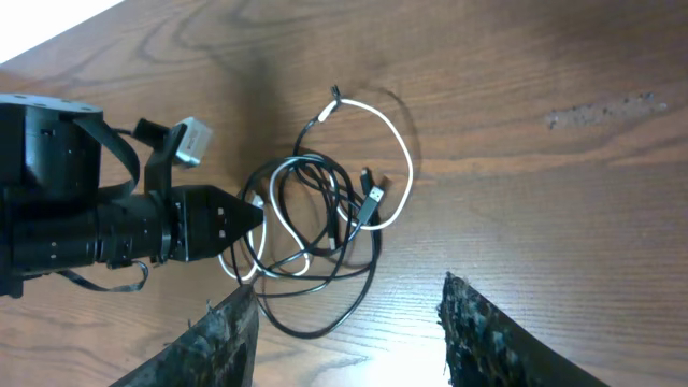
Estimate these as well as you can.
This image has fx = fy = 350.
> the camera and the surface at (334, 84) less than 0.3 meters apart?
no
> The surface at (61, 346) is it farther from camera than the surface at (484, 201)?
yes
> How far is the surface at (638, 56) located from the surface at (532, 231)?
0.162 meters
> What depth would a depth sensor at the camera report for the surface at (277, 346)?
0.422 meters
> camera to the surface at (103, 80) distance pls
0.591 meters
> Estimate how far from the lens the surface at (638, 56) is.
0.277 meters
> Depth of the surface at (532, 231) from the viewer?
0.306 meters
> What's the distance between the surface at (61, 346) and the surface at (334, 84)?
0.686 meters
